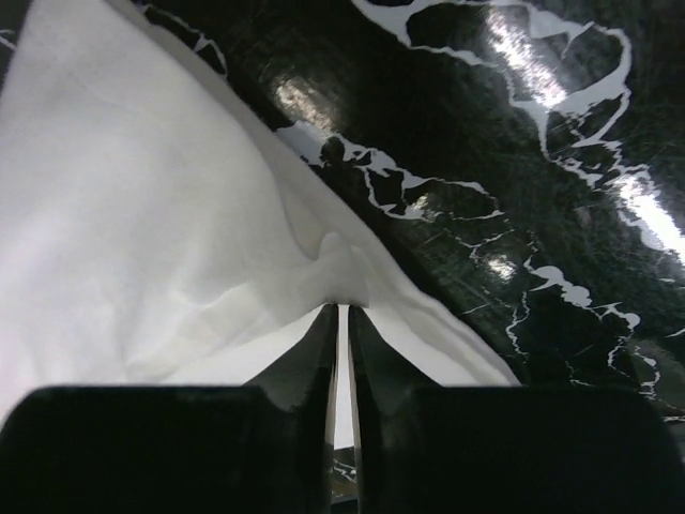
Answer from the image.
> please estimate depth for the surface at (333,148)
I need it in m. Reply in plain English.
It's 0.122 m away.
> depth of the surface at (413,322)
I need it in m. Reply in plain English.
Approximately 0.161 m.
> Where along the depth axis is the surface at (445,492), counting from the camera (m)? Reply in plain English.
Looks like 0.036 m.
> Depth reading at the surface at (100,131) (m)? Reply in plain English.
It's about 0.121 m away.
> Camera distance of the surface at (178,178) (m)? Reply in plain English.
Maybe 0.128 m.
